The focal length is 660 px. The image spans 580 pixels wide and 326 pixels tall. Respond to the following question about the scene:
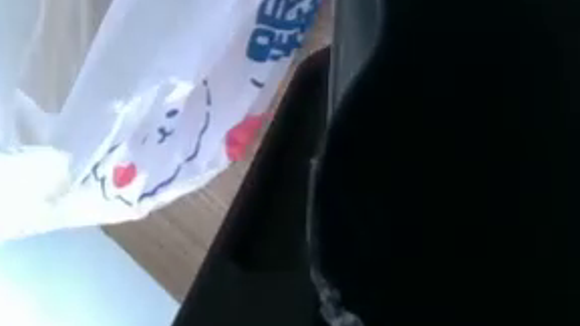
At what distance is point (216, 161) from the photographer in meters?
0.309

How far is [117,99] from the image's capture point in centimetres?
24.4

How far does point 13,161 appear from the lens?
26.5cm

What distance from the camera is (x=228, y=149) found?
1.008 feet

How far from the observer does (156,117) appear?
10.02 inches

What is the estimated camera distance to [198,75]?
24.8 centimetres

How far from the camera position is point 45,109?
0.354 metres

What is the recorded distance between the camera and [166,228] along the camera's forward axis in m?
0.339

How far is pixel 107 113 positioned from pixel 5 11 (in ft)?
0.449

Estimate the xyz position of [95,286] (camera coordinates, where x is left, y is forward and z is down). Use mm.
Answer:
(429, 1591, 274)

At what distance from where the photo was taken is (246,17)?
243mm

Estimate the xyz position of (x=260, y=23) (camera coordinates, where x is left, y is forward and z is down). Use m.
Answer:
(0.011, 0.250, -0.053)

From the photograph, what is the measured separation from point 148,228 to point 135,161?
77 mm

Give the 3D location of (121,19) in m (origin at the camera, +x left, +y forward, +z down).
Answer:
(0.056, 0.230, -0.049)
